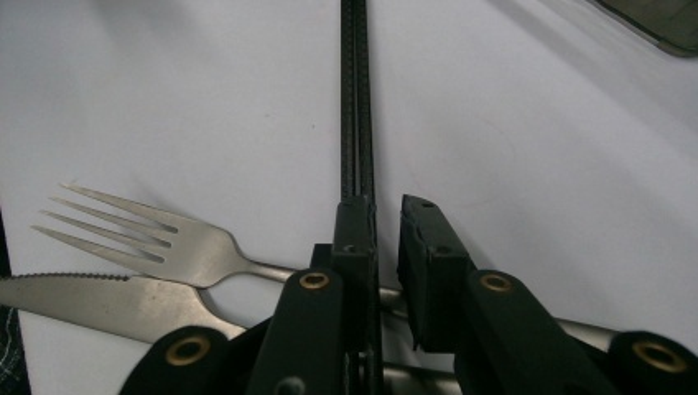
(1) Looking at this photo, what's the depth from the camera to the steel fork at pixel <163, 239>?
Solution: The range from the camera to the steel fork at pixel <163, 239> is 5.3 in.
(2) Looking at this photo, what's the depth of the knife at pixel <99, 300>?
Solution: The range from the camera to the knife at pixel <99, 300> is 4.9 in.
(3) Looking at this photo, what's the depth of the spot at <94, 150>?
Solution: The range from the camera to the spot at <94, 150> is 6.3 in.
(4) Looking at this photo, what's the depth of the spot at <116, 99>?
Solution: The range from the camera to the spot at <116, 99> is 6.8 in.
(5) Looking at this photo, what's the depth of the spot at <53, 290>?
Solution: The range from the camera to the spot at <53, 290> is 5.1 in.
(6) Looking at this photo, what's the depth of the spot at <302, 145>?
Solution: The range from the camera to the spot at <302, 145> is 5.7 in.
